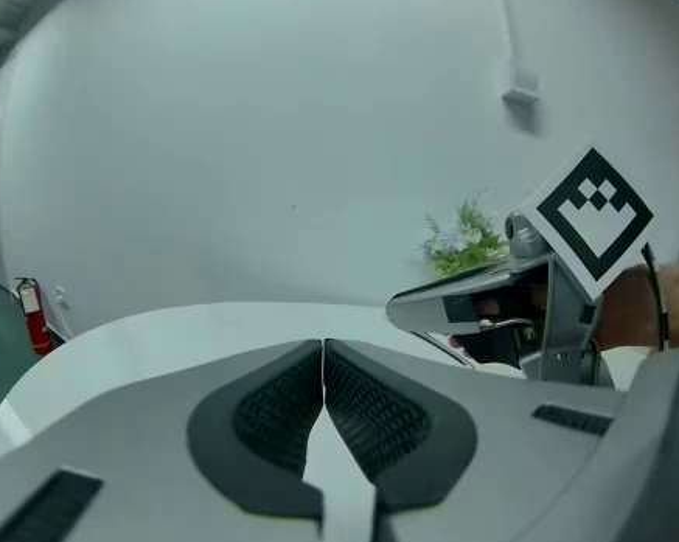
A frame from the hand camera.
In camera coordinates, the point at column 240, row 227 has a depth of 571 mm.
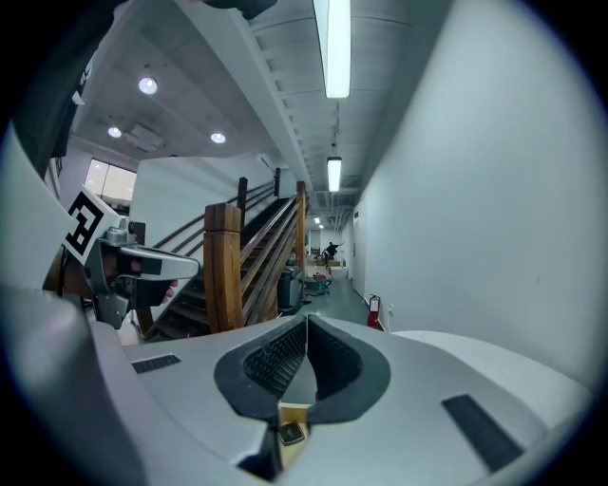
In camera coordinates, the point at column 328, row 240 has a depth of 5391 mm.
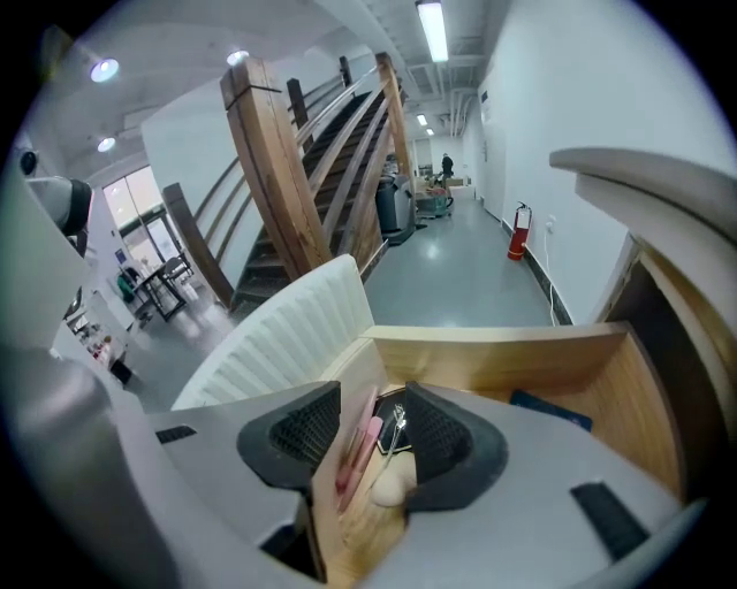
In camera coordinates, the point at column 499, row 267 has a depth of 1284 mm.
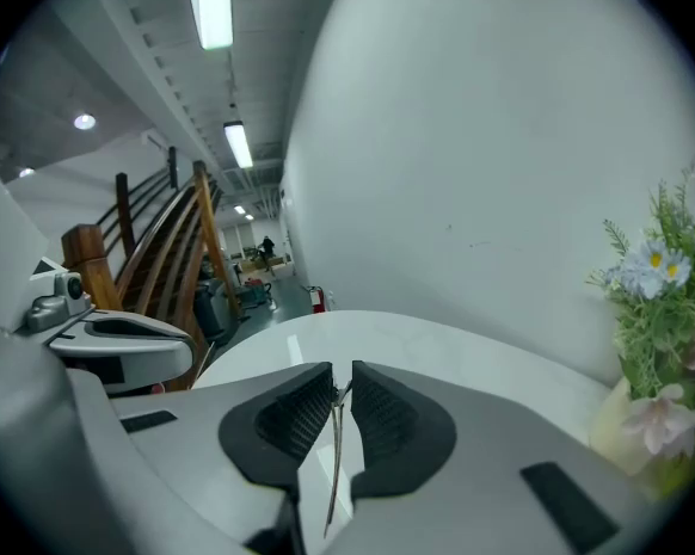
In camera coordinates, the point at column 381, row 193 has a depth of 586 mm.
